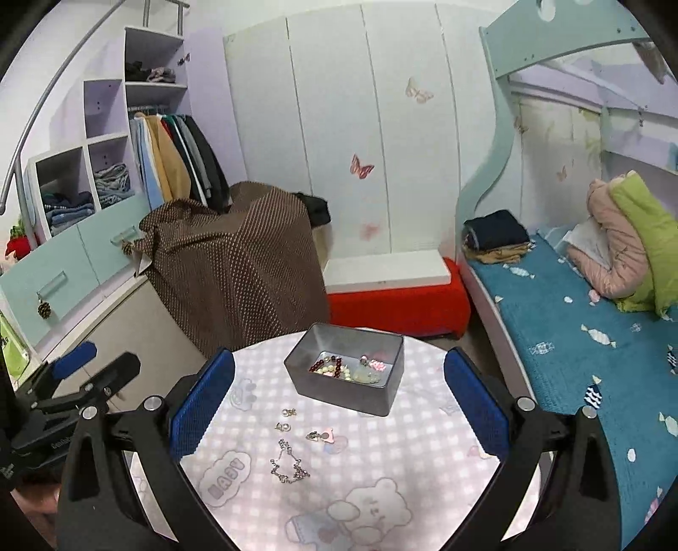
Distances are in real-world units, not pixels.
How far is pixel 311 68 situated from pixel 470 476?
1535 millimetres

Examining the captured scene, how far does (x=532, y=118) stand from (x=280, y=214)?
1409mm

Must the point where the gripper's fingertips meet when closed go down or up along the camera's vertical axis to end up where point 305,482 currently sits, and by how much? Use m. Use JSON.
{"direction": "down", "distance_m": 0.205}

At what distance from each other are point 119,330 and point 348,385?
2.661 ft

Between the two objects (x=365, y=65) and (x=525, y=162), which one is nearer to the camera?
(x=365, y=65)

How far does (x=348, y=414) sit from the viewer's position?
0.317 meters

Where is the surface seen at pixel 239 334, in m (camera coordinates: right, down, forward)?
(-0.330, 0.195, 0.813)

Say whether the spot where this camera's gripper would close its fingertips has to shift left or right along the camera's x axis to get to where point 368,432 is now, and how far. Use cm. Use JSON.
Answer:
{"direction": "right", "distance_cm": 3.6}

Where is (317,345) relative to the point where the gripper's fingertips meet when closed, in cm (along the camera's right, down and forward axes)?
(-3.6, 7.5, 28.1)

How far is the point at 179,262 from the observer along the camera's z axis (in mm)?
765

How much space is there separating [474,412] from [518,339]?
823mm

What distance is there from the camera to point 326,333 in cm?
40.0

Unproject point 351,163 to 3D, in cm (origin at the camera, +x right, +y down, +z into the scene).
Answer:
(6.4, -57.4, 125.1)

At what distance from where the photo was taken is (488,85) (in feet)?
2.987

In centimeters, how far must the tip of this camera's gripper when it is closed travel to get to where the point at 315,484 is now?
23.1

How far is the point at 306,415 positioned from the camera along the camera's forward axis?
0.325 meters

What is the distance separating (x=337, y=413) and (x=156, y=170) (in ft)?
3.609

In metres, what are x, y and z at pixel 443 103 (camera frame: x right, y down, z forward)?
(0.518, -0.859, 1.020)

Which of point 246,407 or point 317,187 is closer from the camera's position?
point 246,407

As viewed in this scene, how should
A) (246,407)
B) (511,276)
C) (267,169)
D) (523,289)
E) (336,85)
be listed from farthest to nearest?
(267,169)
(336,85)
(511,276)
(523,289)
(246,407)

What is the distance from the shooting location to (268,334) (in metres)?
0.798

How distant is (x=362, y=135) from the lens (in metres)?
1.171

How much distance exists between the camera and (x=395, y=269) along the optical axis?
127.7 centimetres

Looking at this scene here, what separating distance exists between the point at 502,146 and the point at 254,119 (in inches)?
51.75

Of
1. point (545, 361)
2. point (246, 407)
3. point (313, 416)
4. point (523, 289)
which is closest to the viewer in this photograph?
point (313, 416)

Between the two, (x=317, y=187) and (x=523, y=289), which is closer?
(x=523, y=289)

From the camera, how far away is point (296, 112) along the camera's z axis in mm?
1140
